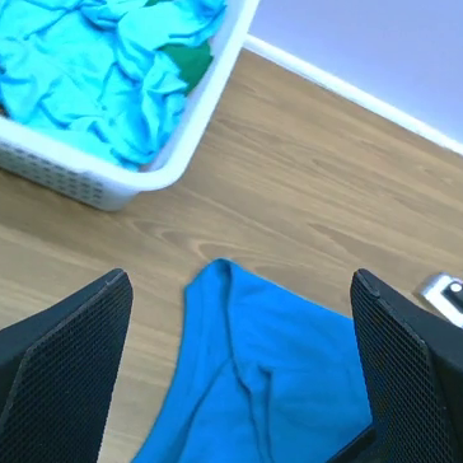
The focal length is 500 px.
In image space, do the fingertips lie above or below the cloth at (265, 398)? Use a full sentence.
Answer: The fingertips appear above the cloth at (265, 398) in the image.
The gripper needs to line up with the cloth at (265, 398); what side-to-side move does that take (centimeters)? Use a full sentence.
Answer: The side-to-side move that centers the gripper on the cloth at (265, 398) is 1.1 centimeters to the right.
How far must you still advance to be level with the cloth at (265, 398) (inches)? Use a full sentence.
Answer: The gripper's remaining advance to be level with the cloth at (265, 398) is 2.6 inches.
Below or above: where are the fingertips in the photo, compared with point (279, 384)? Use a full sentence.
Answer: In the photo, the fingertips are above point (279, 384).
